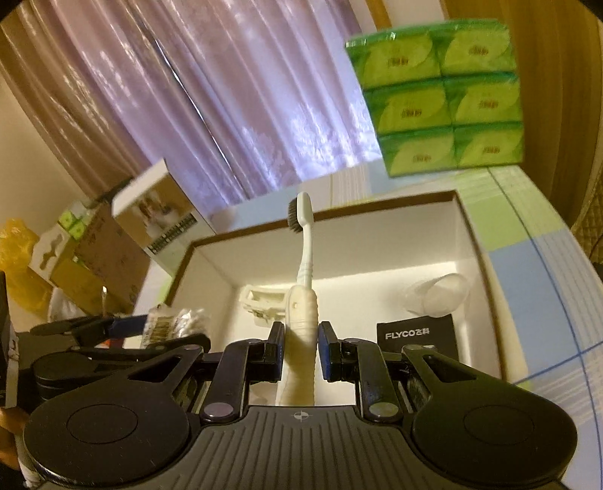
the surface at (103,364) z-depth	13 centimeters
nearest pick (the surface at (175,262), the surface at (427,164))	The surface at (427,164)
the surface at (536,206) z-depth	32 centimeters
estimated depth of the surface at (419,182)	45 centimeters
